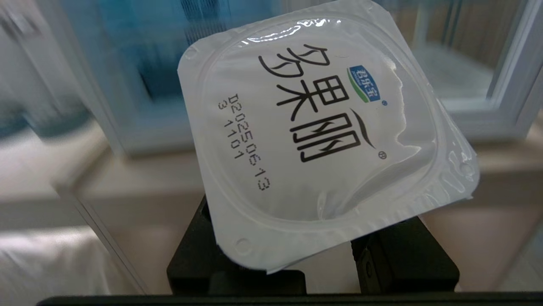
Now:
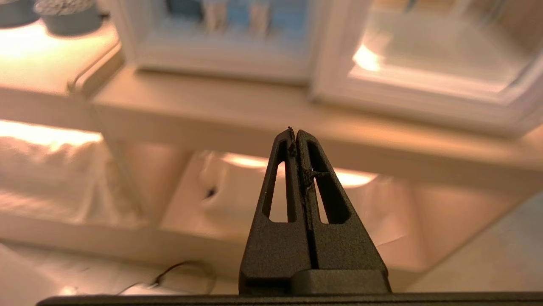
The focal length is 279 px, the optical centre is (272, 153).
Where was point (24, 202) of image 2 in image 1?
out of view
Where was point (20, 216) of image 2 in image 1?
out of view
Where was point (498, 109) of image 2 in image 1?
[487, 119]
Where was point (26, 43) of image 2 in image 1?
[21, 156]
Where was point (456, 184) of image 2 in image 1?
[473, 204]
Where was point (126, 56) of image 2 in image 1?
[111, 145]
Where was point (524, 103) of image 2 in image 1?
[510, 107]
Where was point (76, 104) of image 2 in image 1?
[67, 203]
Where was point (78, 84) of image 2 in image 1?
[69, 183]
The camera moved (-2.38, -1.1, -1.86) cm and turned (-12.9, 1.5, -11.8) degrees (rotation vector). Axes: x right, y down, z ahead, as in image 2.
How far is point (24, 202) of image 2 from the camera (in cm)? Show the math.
Match in image 1: out of view, so can't triangulate
Depth ≈ 89.0 cm
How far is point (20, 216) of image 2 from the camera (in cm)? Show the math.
Match in image 1: out of view, so can't triangulate
Depth ≈ 88.9 cm
